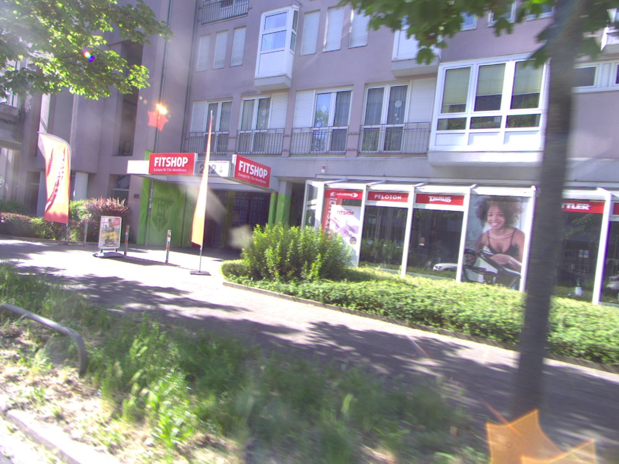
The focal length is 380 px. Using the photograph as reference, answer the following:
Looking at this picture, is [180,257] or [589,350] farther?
[180,257]

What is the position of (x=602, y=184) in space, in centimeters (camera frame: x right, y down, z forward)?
(724, -112, 994)

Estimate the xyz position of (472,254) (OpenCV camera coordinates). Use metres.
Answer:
(4.00, 0.53, 9.63)

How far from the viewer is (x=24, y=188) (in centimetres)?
1960

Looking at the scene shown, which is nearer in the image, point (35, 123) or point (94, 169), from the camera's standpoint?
point (94, 169)

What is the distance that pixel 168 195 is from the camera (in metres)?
16.4

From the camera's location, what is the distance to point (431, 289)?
6.81 meters

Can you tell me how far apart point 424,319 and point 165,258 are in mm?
8562

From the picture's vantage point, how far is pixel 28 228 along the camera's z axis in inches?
492

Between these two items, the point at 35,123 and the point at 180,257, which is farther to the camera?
the point at 35,123

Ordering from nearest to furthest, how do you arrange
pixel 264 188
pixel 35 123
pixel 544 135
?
pixel 544 135 < pixel 264 188 < pixel 35 123

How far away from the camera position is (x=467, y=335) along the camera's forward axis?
5824 millimetres

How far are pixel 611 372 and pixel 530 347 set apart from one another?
2.91 ft

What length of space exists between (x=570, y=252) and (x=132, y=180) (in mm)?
16218

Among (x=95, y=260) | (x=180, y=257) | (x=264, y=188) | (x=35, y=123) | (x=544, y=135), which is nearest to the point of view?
(x=544, y=135)

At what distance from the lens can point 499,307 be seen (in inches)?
241

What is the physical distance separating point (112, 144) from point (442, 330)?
15.7m

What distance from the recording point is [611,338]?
525cm

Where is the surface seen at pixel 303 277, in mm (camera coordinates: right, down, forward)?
(-124, 909, 7856)

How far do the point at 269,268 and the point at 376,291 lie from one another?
248 cm

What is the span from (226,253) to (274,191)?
13.4 ft

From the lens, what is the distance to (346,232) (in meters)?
11.5

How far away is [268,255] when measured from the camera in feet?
25.5
